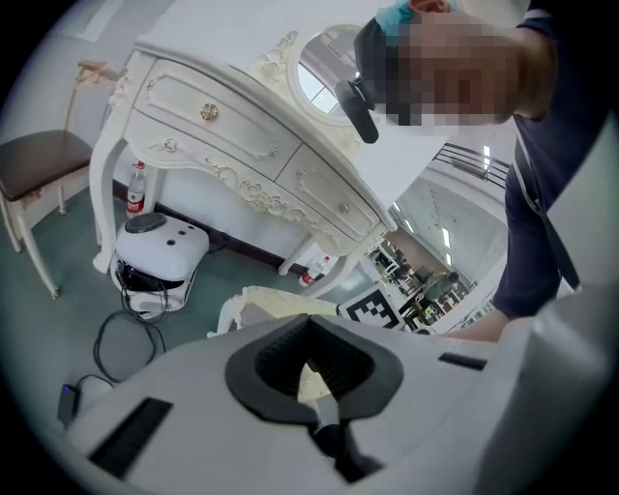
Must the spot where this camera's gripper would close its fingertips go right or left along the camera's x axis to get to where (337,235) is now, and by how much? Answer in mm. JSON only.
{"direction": "right", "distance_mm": 79}

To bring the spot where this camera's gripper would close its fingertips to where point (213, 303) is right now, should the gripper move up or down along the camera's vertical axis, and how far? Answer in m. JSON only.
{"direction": "down", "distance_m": 0.220}

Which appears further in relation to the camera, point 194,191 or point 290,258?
point 290,258

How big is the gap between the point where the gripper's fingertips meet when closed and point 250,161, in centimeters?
32.7

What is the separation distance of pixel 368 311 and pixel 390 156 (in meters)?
0.944

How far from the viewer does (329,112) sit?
20.44 inches

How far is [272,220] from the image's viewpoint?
0.864 meters

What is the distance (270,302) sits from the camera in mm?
307

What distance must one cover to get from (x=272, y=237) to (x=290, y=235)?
0.400 feet

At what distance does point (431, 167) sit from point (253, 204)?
3.835m

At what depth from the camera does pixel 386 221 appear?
0.493 meters

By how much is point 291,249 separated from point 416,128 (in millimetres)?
1180

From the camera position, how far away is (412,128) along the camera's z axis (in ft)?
2.120

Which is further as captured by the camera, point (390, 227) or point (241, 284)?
point (241, 284)

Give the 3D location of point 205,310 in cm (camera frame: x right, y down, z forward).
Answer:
(-45.8, 29.1, 52.7)

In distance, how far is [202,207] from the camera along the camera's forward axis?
676 mm

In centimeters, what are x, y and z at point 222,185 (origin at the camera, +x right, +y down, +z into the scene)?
(-44.5, -30.3, 65.2)

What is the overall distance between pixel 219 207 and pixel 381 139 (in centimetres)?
97.2

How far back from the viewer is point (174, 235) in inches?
15.81

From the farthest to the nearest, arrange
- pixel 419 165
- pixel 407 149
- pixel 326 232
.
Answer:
pixel 419 165 > pixel 407 149 > pixel 326 232

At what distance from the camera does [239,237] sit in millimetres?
857

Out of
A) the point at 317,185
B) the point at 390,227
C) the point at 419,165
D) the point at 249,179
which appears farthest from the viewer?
the point at 419,165

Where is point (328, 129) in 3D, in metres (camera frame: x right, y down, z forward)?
(0.081, -0.523, 0.559)

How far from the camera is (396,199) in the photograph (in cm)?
99.5

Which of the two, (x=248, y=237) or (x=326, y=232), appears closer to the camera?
(x=326, y=232)

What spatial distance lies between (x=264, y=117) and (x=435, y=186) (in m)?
3.817

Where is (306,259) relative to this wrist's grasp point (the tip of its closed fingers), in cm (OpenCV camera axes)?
(-4.1, 6.6, 102.4)
